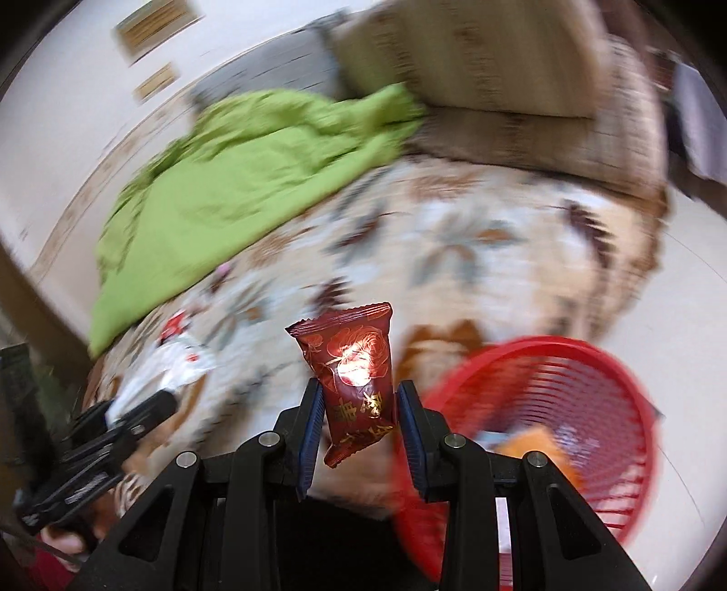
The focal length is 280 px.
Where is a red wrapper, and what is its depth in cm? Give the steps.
Pixel: (344, 345)
Opposite edges: (336, 311), (374, 442)
Size in pixels = sqrt((374 - 336)^2 + (442 - 311)^2) = 136 px
Actual size ≈ 6.1 cm
Depth = focal length * actual size / size in pixels = 280 * 6.1 / 136 = 12.6 cm
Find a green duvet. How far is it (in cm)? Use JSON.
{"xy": [261, 157], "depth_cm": 66.4}
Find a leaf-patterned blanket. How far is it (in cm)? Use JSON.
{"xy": [478, 255], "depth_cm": 30.2}
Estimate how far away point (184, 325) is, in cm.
49.6
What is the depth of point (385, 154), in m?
0.628
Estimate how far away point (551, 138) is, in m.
0.302
